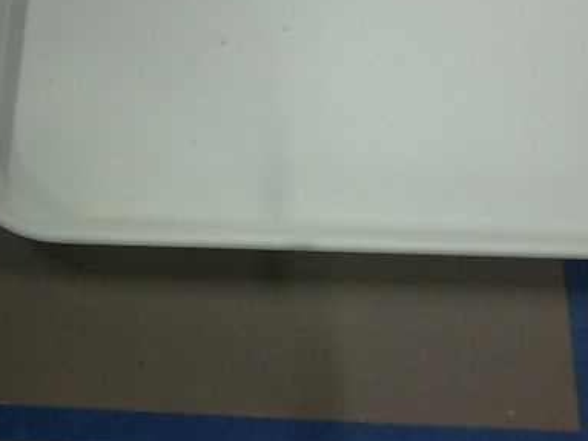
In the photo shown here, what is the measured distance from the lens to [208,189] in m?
0.215

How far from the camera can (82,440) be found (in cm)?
19.6

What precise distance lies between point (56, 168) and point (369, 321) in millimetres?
104

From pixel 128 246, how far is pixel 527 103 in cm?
13.5

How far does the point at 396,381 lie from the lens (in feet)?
0.695

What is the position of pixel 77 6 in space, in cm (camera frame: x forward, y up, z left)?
(22.3, 7.0, 7.0)

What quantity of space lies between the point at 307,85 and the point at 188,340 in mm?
88

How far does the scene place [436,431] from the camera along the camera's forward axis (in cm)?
21.0

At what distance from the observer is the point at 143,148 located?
0.705 feet

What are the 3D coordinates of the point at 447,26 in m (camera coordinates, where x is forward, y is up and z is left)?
(0.239, 0.064, -0.051)

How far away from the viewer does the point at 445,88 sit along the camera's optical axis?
233mm

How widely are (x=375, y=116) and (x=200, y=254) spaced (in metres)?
0.071

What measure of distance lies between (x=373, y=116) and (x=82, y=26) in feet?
0.321

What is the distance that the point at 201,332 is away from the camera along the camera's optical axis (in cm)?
20.7

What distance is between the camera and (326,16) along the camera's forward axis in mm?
234

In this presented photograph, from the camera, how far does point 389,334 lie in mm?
215

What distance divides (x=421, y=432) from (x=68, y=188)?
0.124m

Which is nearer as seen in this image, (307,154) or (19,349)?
(19,349)

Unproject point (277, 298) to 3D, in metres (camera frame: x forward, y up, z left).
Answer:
(0.212, -0.023, 0.005)

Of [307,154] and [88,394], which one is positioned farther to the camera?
[307,154]
